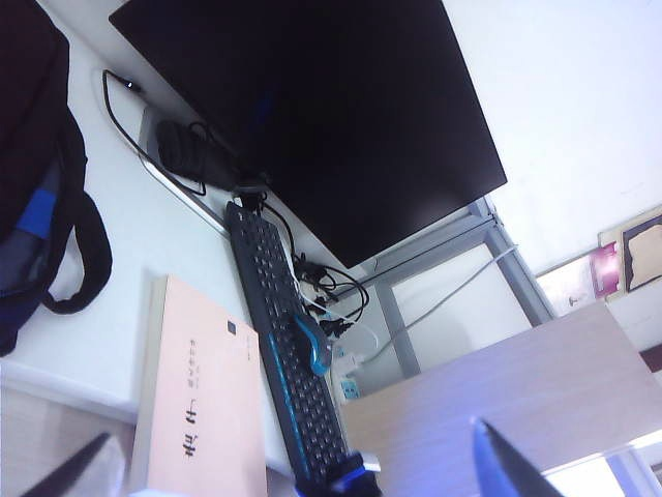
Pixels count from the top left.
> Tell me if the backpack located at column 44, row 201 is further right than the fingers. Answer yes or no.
No.
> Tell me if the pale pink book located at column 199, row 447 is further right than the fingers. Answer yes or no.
No.
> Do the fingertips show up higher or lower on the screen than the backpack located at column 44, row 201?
Lower.
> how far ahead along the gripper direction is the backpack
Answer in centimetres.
24.4 centimetres.
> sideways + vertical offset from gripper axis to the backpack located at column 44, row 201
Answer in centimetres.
20.3 centimetres left, then 5.3 centimetres down.
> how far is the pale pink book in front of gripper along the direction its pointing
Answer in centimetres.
21.5 centimetres.
